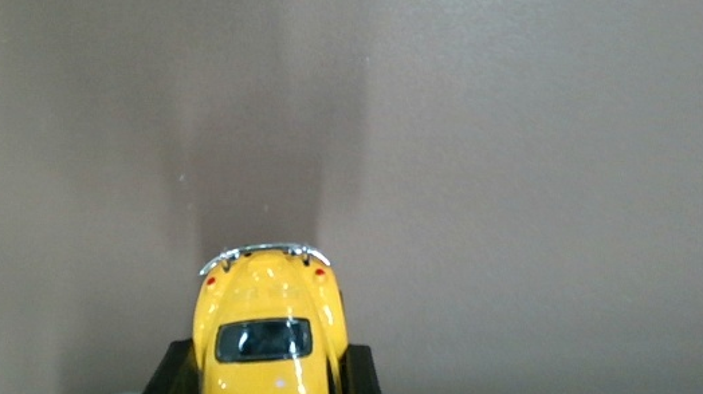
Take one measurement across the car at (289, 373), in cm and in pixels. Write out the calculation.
Real size ~ 3.8 cm
Edge pixels: (201, 376), (339, 372)
Apparent size = sqrt((339 - 201)**2 + (376 - 372)**2) = 138 px
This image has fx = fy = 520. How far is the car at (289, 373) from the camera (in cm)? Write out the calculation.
Depth = focal length * real size / apparent size = 520 * 3.8 / 138 = 14.3 cm
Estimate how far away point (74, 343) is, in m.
0.219
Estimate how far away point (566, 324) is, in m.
0.214
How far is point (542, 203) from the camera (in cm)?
20.9
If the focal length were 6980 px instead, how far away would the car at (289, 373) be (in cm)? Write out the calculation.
Depth = focal length * real size / apparent size = 6980 * 3.8 / 138 = 192.2 cm
